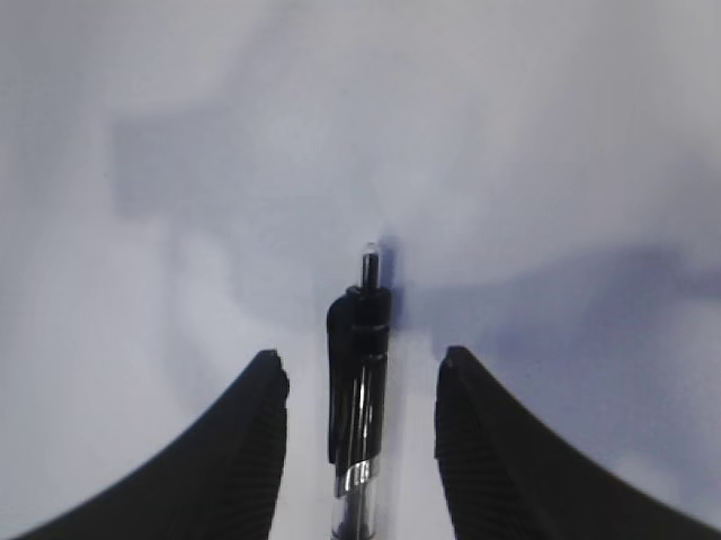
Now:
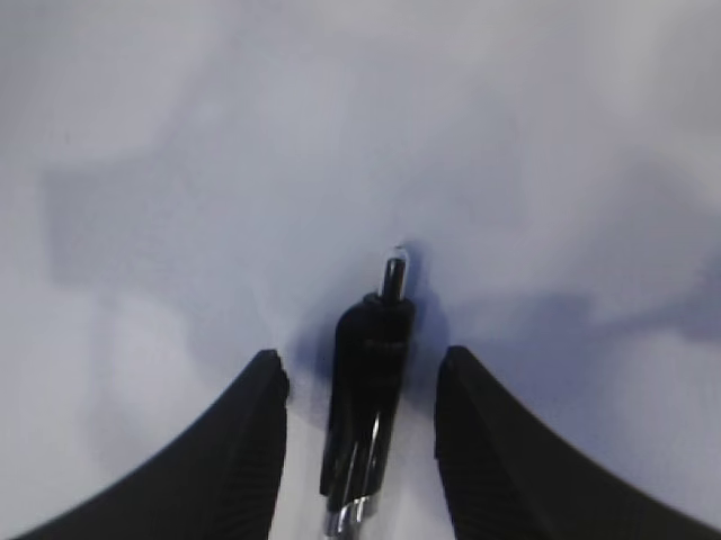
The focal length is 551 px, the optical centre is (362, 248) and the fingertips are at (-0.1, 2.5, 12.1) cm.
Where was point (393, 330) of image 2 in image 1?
[374, 315]
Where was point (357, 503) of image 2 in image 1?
[359, 466]
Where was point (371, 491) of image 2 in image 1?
[370, 455]
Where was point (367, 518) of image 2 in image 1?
[370, 478]
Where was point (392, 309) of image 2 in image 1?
[371, 297]
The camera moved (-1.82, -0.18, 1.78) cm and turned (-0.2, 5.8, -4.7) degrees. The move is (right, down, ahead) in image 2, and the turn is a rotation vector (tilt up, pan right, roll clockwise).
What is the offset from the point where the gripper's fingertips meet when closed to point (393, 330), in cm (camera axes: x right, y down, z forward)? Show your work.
Match in image 1: (374, 315)
Lens distortion: small
With the camera's turn undone = (374, 315) rotated by (0.2, -5.8, 4.7) degrees = (313, 312)
Parallax in x = 313 - 393 = -80 px
Pixels from centre = 313 - 362 = -49 px
Depth = (focal length * move right - pixels from centre * move ahead) / parallax = (551 * (-1.82) - (-49) * 1.78) / (-80) = (-1002.82 - (-87.22)) / (-80) = -915.6 / (-80) = 11.4 cm
Right of the camera = (x - centre x) * depth / focal length = (393 - 362) * 11.4 / 551 = 0.6 cm
Down from the camera = (y - centre y) * depth / focal length = (330 - 248) * 11.4 / 551 = 1.7 cm
Offset = (right, down, depth) - fingertips = (0.6, 1.7, 11.4) - (-0.1, 2.5, 12.1) = (0.7, -0.8, -0.7) cm
Is that point where the fingertips would close? maybe
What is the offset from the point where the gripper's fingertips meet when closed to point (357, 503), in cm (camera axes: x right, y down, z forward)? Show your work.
Match in image 1: (359, 466)
Lens distortion: small
With the camera's turn undone = (359, 466) rotated by (0.2, -5.8, 4.7) degrees = (285, 462)
Parallax in x = 285 - 357 = -72 px
Pixels from centre = 285 - 362 = -77 px
Depth = (focal length * move right - pixels from centre * move ahead) / parallax = (551 * (-1.82) - (-77) * 1.78) / (-72) = (-1002.82 - (-137.06)) / (-72) = -865.76 / (-72) = 12.0 cm
Right of the camera = (x - centre x) * depth / focal length = (357 - 362) * 12.0 / 551 = -0.1 cm
Down from the camera = (y - centre y) * depth / focal length = (503 - 248) * 12.0 / 551 = 5.6 cm
Offset = (right, down, depth) - fingertips = (-0.1, 5.6, 12.0) - (-0.1, 2.5, 12.1) = (0.0, 3.1, -0.1) cm
Is that point where the fingertips would close? no
